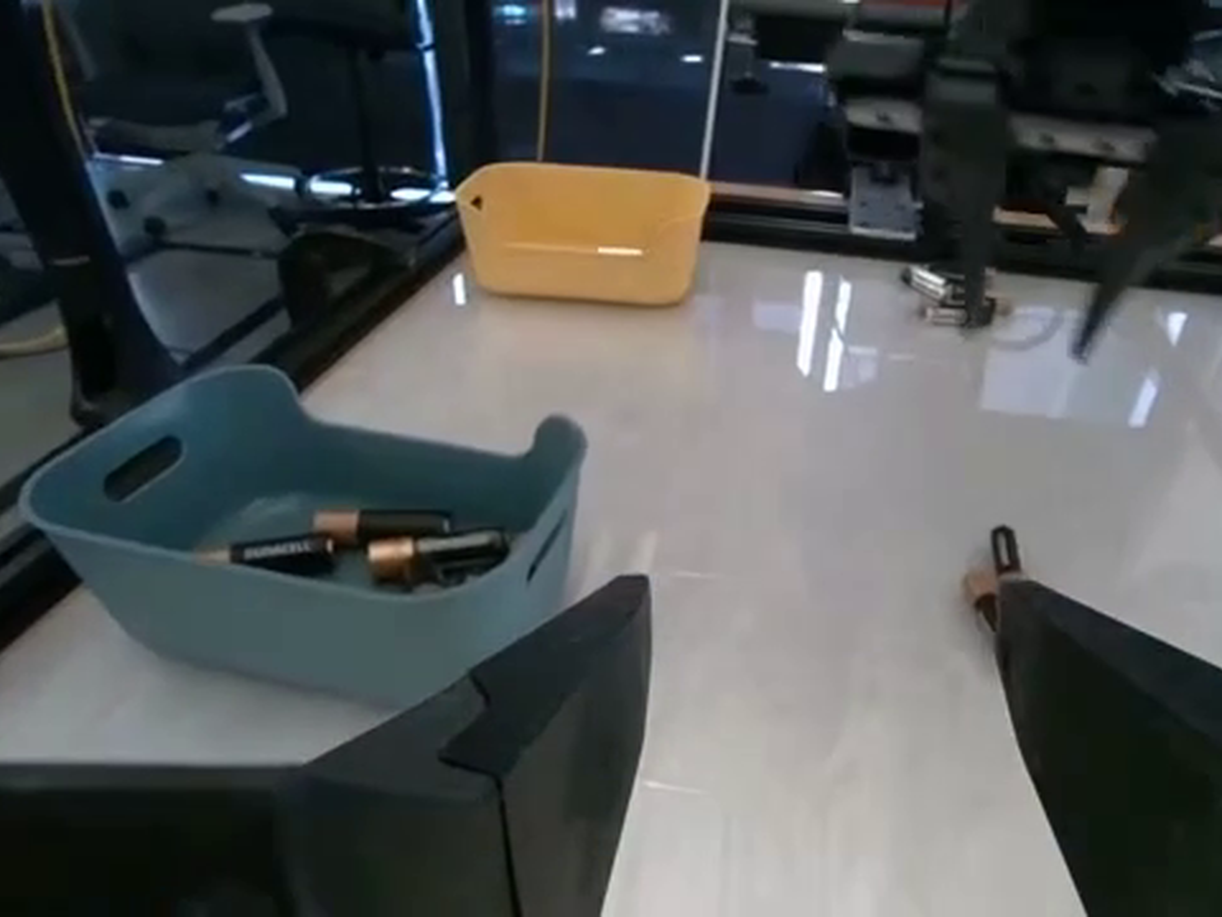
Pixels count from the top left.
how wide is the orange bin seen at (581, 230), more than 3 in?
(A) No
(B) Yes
B
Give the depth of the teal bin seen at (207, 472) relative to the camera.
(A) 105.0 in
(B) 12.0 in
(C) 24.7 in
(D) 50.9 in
B
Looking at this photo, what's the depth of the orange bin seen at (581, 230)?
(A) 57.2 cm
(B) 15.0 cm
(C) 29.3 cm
A
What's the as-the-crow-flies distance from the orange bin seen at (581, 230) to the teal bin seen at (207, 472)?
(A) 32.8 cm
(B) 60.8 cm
A
